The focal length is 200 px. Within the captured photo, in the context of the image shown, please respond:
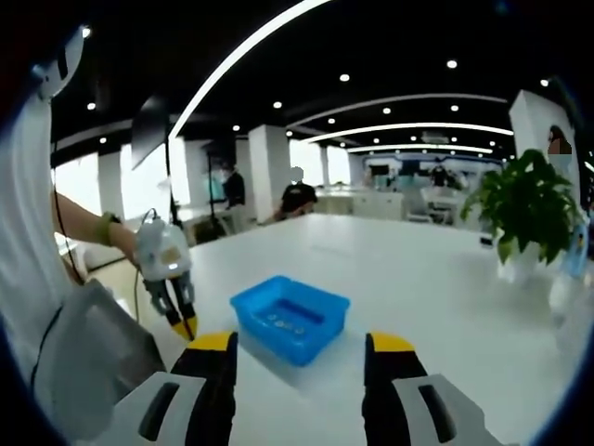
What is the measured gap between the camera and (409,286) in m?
0.388

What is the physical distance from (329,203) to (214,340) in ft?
11.306

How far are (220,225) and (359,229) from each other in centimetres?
194.1

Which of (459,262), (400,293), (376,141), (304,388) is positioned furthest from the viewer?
(376,141)

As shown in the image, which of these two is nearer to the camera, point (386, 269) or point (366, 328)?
point (366, 328)

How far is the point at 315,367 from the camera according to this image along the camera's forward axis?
224 millimetres

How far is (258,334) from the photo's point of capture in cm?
28.2

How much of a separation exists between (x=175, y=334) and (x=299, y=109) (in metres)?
4.057

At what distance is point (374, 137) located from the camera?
4779 millimetres

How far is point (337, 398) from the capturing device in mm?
172

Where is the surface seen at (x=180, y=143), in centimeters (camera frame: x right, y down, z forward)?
(-259.7, -206.4, 336.1)

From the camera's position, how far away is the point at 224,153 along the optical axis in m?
1.789

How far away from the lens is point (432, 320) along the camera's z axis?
26.8 centimetres

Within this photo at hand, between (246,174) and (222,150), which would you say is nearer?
(222,150)

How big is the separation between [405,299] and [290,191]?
2171mm

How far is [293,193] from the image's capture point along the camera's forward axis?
2.357 metres

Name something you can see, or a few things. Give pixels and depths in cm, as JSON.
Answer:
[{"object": "container", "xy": [289, 316], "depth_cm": 33.8}]

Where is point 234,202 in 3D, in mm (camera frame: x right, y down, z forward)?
(-846, -467, 2433)
